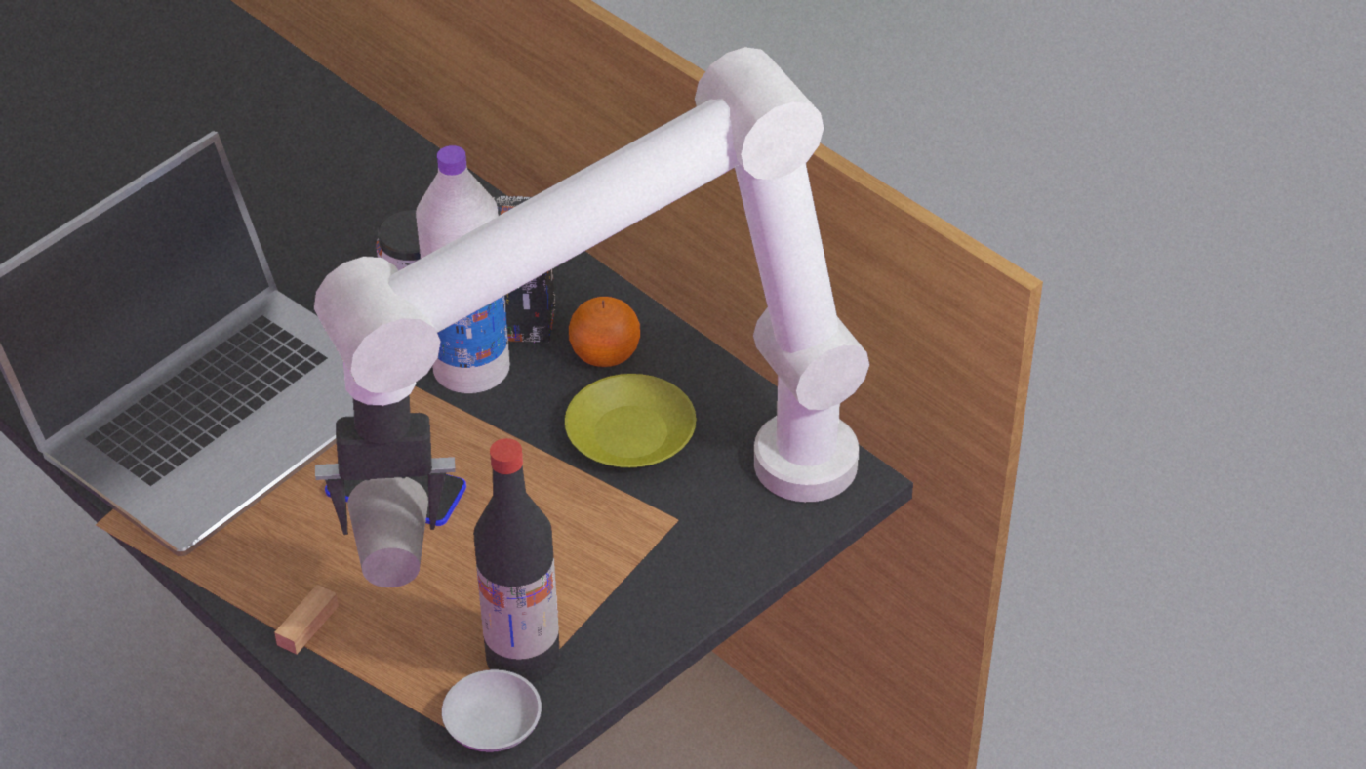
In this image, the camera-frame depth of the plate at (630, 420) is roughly 2.63 meters.
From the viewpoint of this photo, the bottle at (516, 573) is 2.25 meters away.
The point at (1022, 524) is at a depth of 3.66 meters.
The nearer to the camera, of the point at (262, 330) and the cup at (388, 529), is the cup at (388, 529).
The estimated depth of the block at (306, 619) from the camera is 2.41 meters.
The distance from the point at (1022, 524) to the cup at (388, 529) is 1.58 meters.
